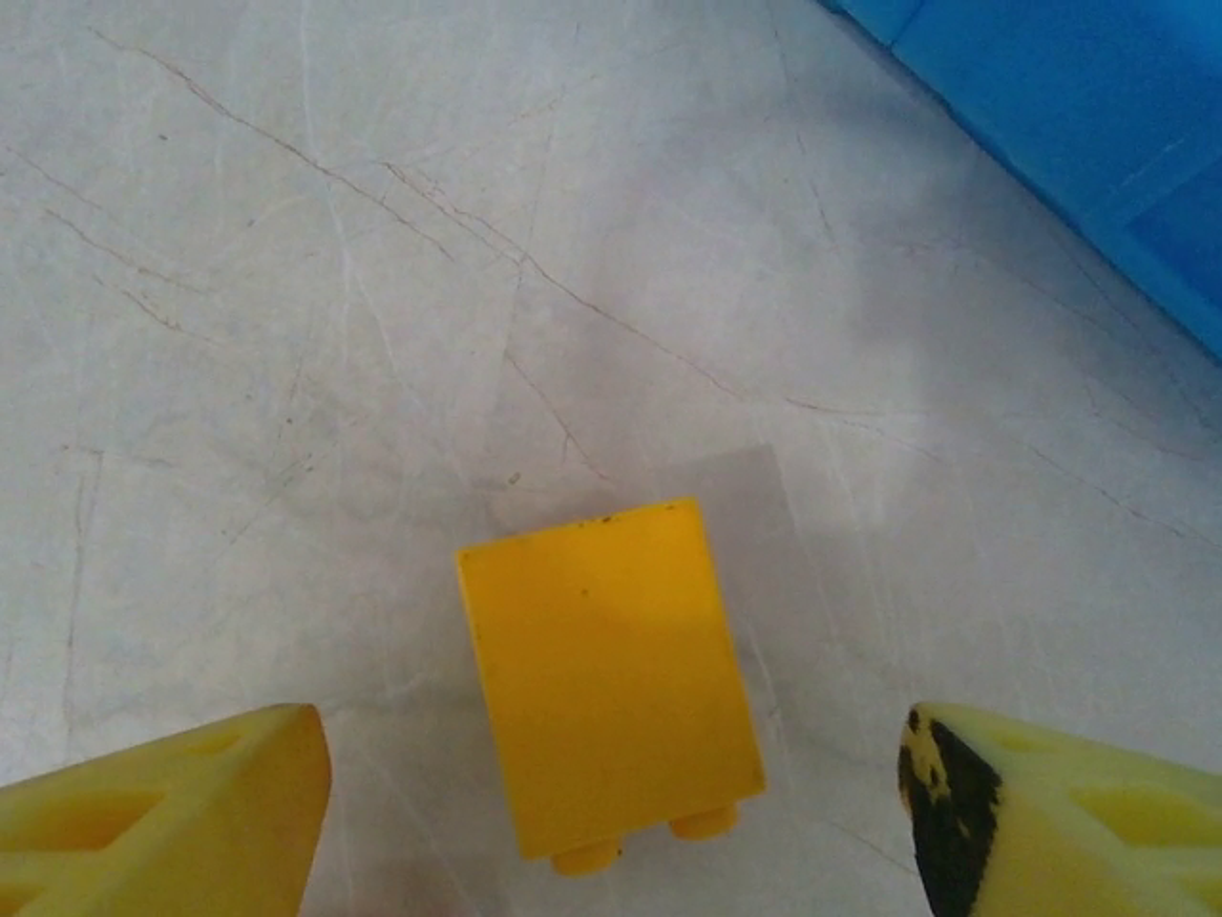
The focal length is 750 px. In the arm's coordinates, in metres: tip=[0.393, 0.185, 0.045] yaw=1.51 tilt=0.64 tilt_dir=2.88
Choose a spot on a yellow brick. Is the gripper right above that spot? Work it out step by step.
Yellow brick: pixel (608, 679)
Spot straight below the gripper: (614, 744)
Error right in the image ≈ 0.000 m
Error up in the image ≈ 0.008 m
Image right, in the arm's axes = (cos(yaw), sin(yaw)) = (cos(1.51), sin(1.51)) = (0.061, 0.998)
Image up, in the arm's axes = (-sin(yaw), cos(yaw)) = (-0.998, 0.061)
Move = error right × image right + error up × image up = 0.000 × (0.061, 0.998) + 0.008 × (-0.998, 0.061) = (-0.008, 0.000) m
Goal = tip + move = (0.393, 0.185) + (-0.008, 0.000) = (0.385, 0.185) m
Distance to move = √((-0.008)² + 0.000²) = 0.008 m
Lined up (within 0.02 m)? 0.008 < 0.02, so yes
